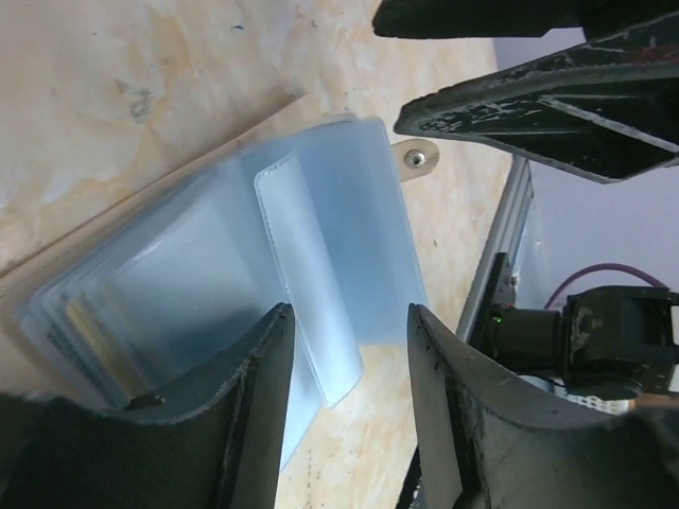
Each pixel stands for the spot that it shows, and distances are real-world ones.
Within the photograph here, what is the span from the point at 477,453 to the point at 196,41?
15.2 centimetres

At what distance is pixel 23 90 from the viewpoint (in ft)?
0.37

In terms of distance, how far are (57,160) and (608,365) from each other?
0.38 metres

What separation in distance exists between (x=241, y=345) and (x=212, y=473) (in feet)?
0.14

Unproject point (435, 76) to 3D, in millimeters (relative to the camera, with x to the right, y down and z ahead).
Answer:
(73, -135, 346)

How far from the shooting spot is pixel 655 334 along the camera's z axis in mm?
343

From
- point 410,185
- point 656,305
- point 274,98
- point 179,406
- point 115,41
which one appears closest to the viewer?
point 179,406

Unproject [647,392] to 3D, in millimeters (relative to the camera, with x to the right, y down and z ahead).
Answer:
(241, 108, 350)

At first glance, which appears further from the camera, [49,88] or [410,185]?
[410,185]

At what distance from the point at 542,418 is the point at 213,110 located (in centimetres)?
14.3

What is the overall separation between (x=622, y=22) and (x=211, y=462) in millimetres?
162

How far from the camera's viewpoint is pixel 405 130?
124mm

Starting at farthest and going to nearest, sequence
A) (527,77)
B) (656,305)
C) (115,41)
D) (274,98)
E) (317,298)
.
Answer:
(656,305)
(274,98)
(317,298)
(115,41)
(527,77)

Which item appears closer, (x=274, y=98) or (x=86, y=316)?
(x=86, y=316)

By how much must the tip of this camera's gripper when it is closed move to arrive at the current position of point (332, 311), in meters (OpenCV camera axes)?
(-0.006, 0.001, 0.019)

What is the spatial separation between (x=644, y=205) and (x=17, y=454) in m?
0.73

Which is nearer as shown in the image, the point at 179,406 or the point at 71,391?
the point at 179,406

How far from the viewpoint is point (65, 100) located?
0.393 feet

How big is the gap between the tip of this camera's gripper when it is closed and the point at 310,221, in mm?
35

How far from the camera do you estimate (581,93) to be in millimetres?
113

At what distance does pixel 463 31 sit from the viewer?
13.6 cm

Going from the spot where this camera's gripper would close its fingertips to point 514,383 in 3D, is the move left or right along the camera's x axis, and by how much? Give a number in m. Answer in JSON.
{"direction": "right", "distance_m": 0.029}

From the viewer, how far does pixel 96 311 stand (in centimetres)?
11.0

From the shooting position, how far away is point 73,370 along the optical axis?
0.367 ft

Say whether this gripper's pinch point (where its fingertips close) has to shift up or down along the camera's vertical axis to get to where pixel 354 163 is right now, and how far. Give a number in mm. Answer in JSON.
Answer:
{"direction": "up", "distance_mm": 50}

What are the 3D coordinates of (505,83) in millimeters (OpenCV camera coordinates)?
(40, -41, 109)

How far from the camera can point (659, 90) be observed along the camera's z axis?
120 millimetres
